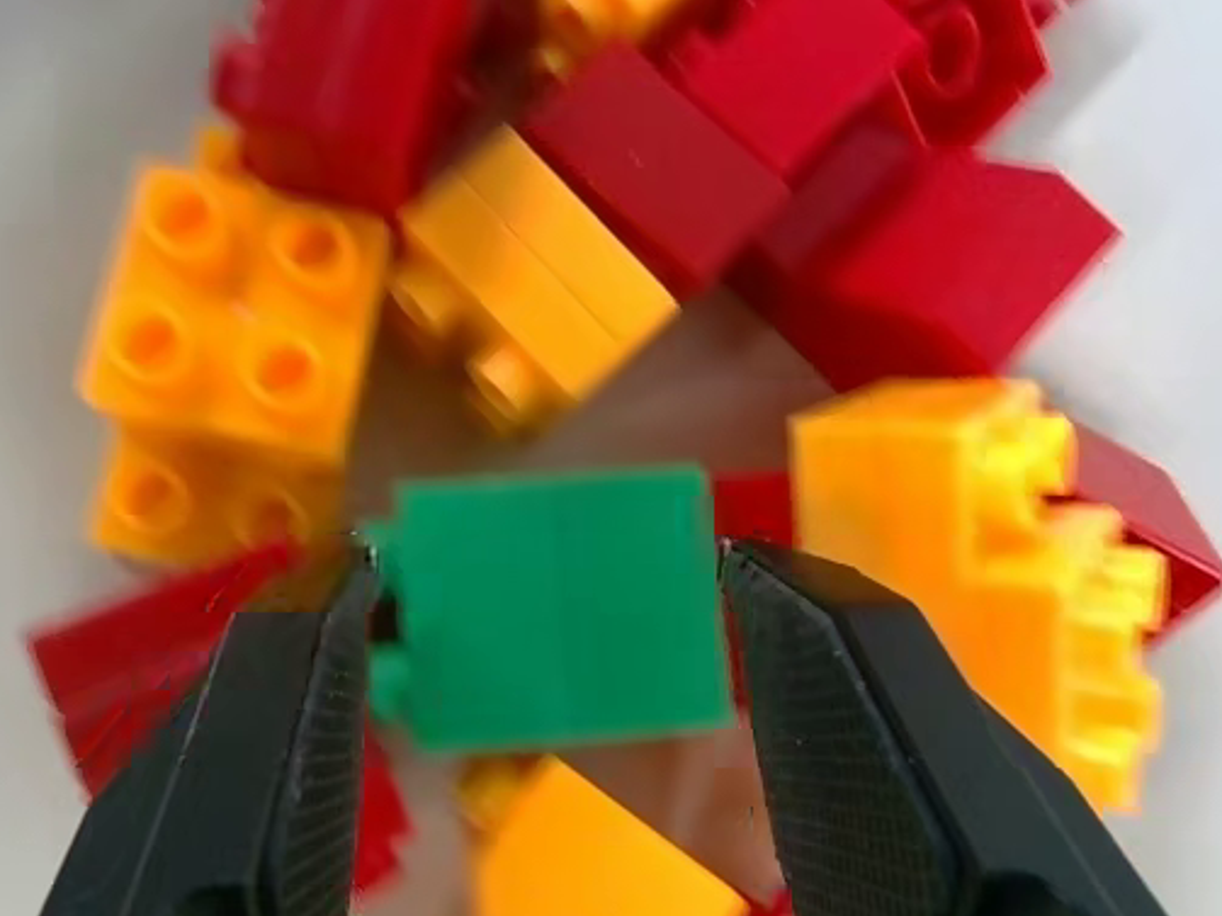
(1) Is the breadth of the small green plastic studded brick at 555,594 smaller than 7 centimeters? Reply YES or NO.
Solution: YES
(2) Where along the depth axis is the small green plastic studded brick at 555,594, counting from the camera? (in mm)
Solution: Roughly 106 millimeters from the viewpoint.
